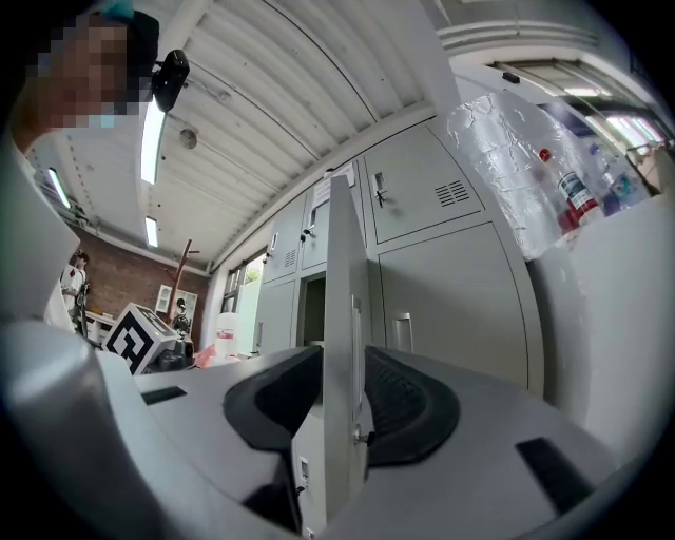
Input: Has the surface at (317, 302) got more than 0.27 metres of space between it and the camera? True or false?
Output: true
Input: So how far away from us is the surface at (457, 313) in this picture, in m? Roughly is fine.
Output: Roughly 0.24 metres from the viewpoint.
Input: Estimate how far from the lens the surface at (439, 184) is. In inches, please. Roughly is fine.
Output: Roughly 13 inches from the viewpoint.
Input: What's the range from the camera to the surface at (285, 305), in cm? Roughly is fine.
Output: 56 centimetres, roughly.
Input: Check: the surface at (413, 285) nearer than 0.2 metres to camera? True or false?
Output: false
